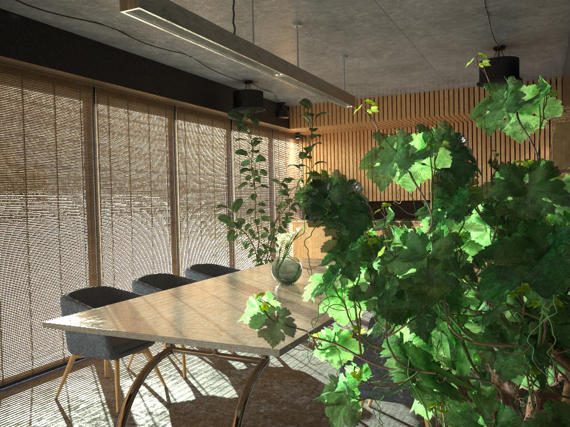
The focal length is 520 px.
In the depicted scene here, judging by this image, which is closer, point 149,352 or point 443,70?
point 149,352

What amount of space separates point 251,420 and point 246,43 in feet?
9.84

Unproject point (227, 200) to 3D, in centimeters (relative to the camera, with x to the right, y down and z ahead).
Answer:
(-93, -21, 850)

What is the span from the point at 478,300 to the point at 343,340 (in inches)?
12.3

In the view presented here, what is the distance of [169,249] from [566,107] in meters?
5.28

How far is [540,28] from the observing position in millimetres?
5597

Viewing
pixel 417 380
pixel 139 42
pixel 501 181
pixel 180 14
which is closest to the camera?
pixel 501 181

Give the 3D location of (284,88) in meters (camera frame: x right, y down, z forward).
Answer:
(0.00, -2.00, 8.37)

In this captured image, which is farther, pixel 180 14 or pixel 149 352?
pixel 149 352

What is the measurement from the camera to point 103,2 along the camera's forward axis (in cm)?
461

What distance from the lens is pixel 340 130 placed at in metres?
10.5

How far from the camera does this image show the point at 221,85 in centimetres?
792

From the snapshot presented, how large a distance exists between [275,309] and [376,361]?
2.53 meters

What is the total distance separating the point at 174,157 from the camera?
728 cm

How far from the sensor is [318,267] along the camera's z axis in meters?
6.08

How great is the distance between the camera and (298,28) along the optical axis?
5.44 meters

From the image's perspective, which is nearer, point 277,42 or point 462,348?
point 462,348

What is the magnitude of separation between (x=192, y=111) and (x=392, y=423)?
5.29 m

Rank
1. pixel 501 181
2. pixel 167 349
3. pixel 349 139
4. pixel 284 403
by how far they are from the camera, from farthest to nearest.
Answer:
pixel 349 139 → pixel 284 403 → pixel 167 349 → pixel 501 181

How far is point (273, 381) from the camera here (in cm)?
497

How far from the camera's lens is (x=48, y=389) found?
492cm

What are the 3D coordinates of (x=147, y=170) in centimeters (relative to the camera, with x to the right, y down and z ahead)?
(-177, -55, 679)

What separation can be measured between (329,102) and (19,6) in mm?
5916
